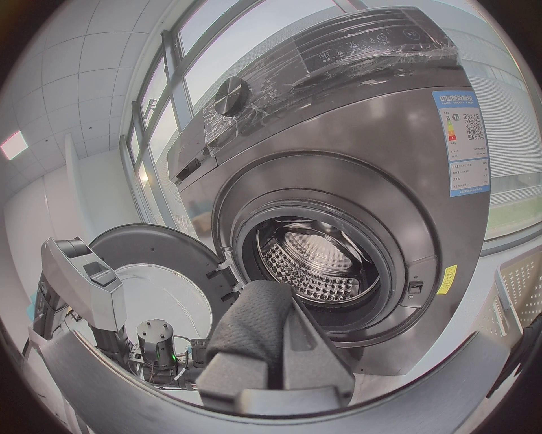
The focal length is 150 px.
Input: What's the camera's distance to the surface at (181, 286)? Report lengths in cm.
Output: 28.4cm
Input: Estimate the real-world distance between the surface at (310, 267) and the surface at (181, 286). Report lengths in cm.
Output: 47.4cm
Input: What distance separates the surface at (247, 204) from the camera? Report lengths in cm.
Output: 25.4cm
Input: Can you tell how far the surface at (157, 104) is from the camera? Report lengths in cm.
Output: 131.8cm
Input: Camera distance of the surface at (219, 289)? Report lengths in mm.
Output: 329mm
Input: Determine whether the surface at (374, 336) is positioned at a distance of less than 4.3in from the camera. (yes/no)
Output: No
